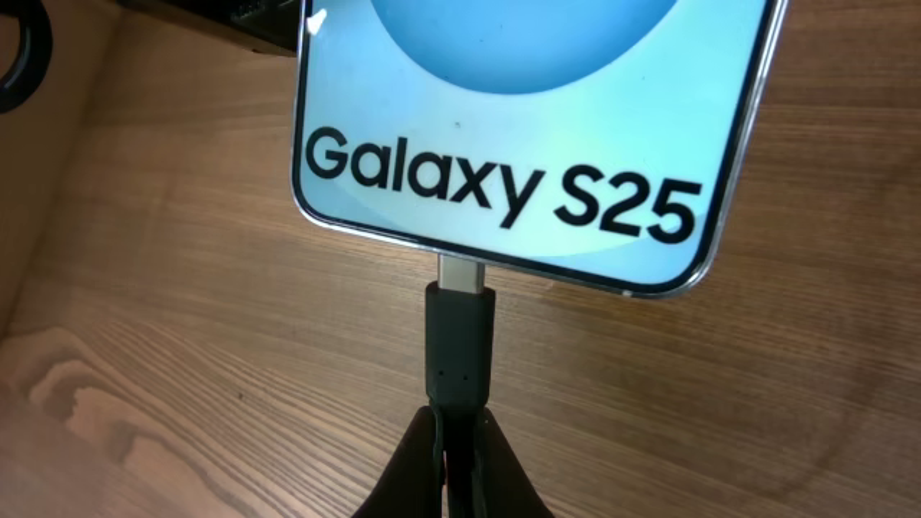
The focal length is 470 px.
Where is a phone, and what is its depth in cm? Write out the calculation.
Pixel: (523, 128)
Opposite edges: (294, 148), (744, 148)
Apparent size = 744 − 294 = 450 px
Real size ≈ 6.9 cm
Distance = focal length × real size / apparent size = 470 × 6.9 / 450 = 7.2 cm
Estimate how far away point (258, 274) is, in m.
0.455
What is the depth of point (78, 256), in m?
0.599
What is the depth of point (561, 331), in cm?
32.1
